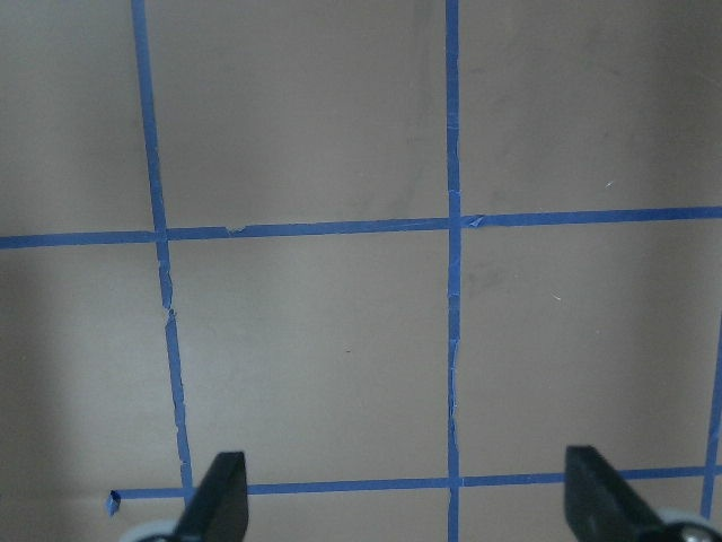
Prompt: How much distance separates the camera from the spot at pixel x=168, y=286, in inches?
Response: 17.4 in

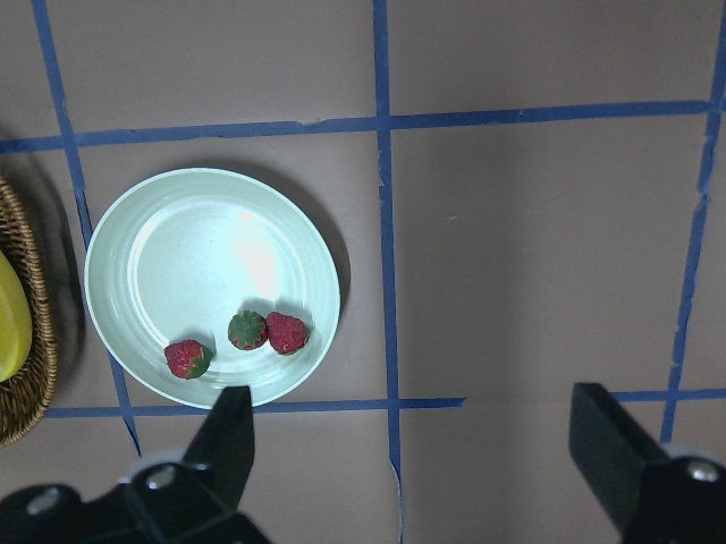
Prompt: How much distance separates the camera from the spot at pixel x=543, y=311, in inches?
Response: 17.0 in

